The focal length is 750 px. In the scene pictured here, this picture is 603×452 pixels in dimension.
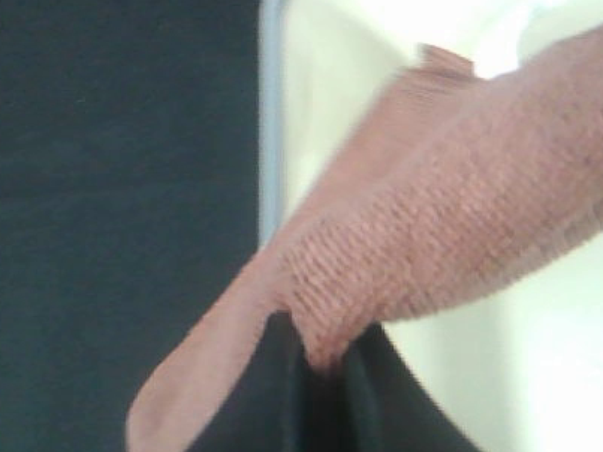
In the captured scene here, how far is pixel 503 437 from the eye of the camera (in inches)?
16.80

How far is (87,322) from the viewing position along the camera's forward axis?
539 millimetres

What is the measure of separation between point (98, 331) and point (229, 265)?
0.104 meters

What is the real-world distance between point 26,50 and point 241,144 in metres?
0.224

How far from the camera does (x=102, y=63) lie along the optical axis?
0.603 meters

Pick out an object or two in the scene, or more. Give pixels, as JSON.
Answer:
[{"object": "folded towel", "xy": [507, 183]}]

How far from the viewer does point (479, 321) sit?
1.436 feet

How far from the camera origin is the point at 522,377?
43.4cm

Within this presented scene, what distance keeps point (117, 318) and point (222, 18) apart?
24.2cm

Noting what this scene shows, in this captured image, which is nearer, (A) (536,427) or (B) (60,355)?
(A) (536,427)

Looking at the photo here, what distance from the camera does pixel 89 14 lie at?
24.45 inches

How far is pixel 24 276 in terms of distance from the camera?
56.5cm

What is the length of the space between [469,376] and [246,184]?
206 millimetres

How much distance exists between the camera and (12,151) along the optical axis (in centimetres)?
60.2

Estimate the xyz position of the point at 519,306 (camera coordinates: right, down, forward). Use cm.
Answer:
(12.8, 4.7, 44.2)

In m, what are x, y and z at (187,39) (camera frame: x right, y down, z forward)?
(-0.090, -0.148, 0.587)
